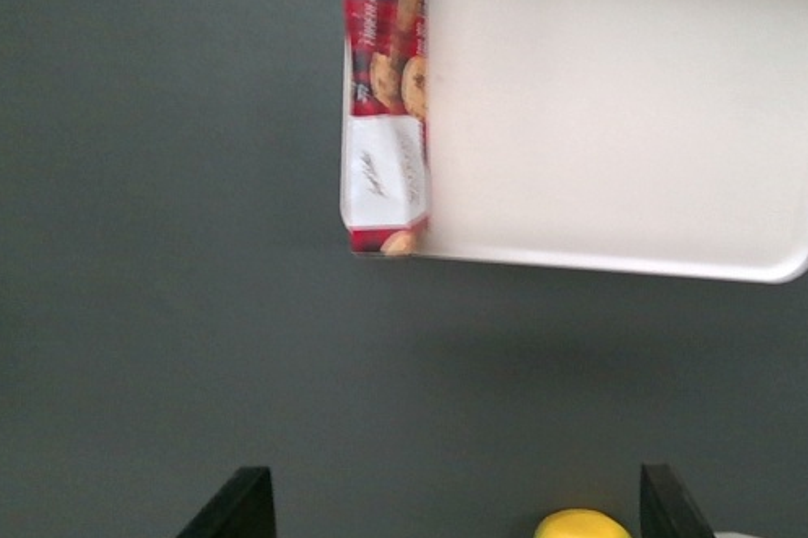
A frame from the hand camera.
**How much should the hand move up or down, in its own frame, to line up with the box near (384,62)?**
Up by 5.5 in

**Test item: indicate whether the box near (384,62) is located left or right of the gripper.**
Left

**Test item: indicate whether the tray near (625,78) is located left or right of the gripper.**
Right

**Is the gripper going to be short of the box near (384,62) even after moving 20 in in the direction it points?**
No

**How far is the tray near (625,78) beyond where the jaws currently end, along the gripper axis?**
Approx. 13.4 in

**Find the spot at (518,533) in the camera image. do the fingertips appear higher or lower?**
Higher

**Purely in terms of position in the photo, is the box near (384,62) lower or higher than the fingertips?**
Higher

